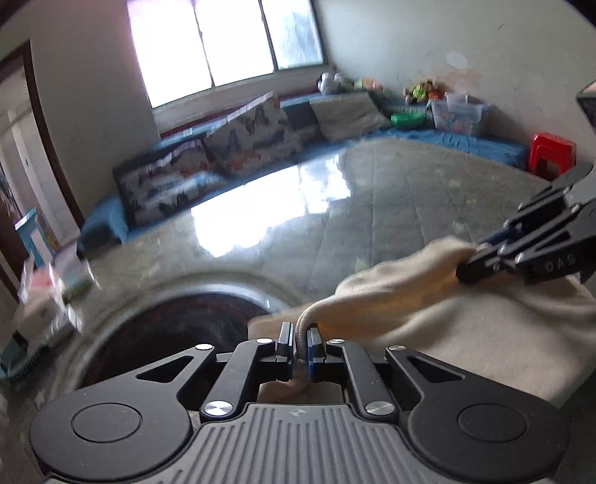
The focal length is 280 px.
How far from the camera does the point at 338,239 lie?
297 mm

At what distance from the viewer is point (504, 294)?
0.176 meters

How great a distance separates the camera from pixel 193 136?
163.5 centimetres

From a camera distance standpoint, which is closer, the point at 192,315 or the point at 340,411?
the point at 340,411

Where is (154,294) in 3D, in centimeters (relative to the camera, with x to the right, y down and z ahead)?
(-16.8, 3.7, 28.5)

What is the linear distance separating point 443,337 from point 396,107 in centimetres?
242.3

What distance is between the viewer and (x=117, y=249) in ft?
1.354

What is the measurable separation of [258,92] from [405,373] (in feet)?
9.291

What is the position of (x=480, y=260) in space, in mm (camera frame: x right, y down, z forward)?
(134, -2, 174)

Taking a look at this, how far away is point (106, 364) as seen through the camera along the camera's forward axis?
8.25 inches

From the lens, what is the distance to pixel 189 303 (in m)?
0.261

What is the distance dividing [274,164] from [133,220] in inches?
37.61

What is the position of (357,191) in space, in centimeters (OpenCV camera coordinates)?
(8.2, -10.2, 38.4)

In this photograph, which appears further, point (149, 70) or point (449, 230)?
point (149, 70)

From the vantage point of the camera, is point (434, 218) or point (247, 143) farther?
point (247, 143)

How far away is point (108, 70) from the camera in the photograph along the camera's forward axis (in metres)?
1.165

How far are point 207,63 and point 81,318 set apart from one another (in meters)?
2.737

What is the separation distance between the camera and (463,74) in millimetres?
1442

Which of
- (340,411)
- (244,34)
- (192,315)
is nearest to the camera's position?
(340,411)

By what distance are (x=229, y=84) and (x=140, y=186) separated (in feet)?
4.747

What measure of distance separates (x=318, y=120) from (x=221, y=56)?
4.266 ft

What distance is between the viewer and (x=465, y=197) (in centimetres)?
31.8

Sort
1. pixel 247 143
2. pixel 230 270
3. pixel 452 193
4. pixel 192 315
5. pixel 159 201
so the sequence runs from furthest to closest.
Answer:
1. pixel 247 143
2. pixel 159 201
3. pixel 452 193
4. pixel 230 270
5. pixel 192 315
